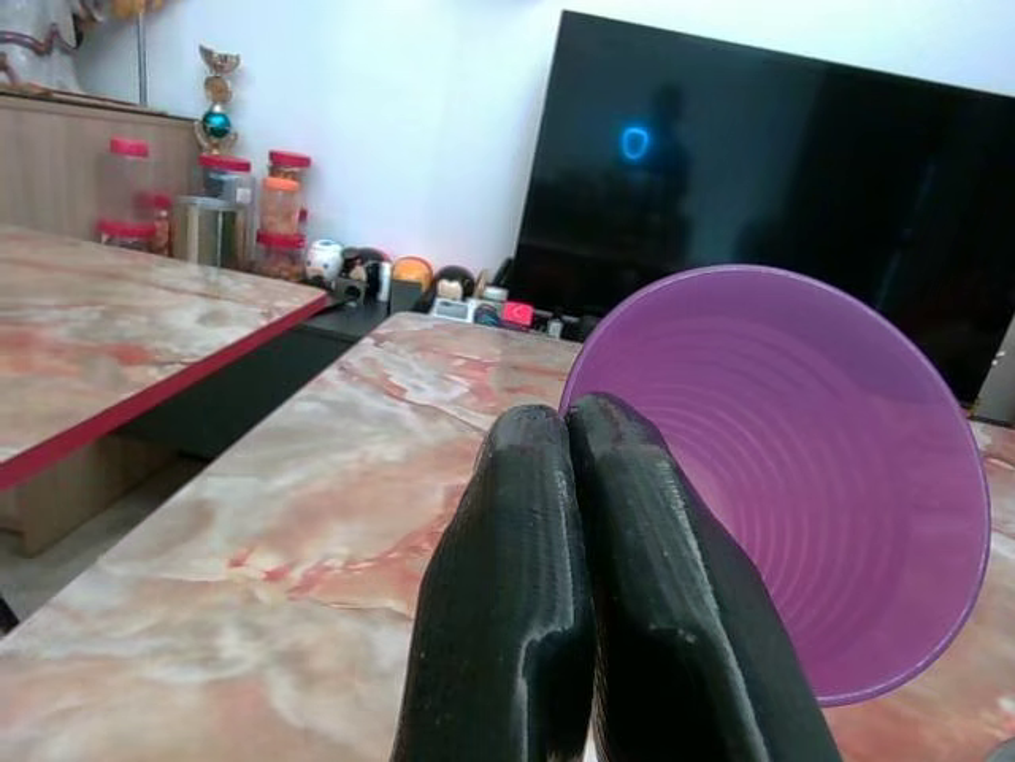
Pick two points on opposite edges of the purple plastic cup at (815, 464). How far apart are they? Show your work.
Actual size ≈ 8.1 cm
Endpoints: (655, 284), (959, 627)
Apparent size = sqrt((959 - 655)^2 + (627 - 284)^2) = 458 px
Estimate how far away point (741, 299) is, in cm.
13.8
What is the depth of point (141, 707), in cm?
25.4
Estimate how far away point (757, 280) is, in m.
0.13
